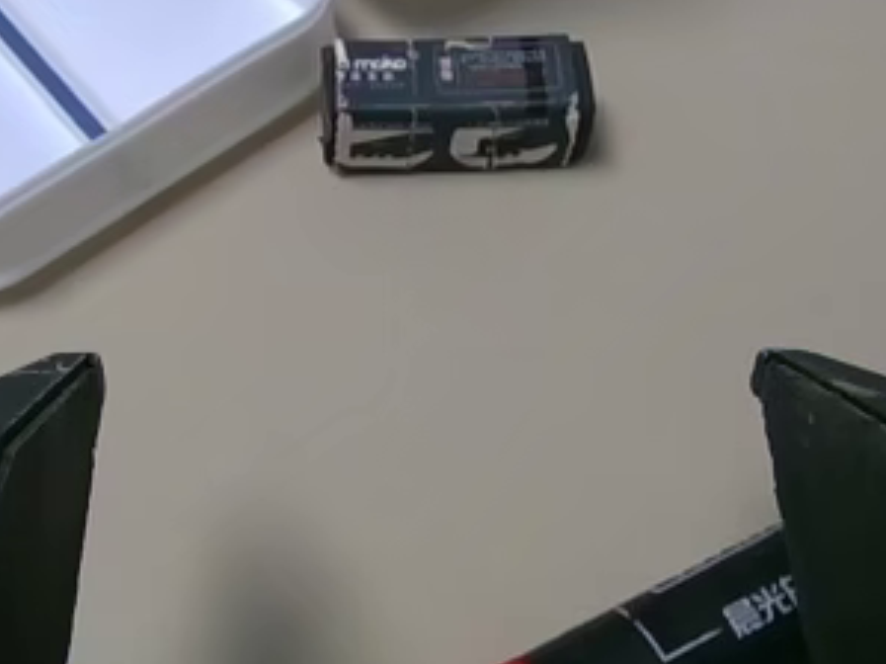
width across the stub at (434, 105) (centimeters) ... 2
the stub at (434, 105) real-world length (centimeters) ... 4
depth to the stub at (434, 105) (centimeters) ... 18
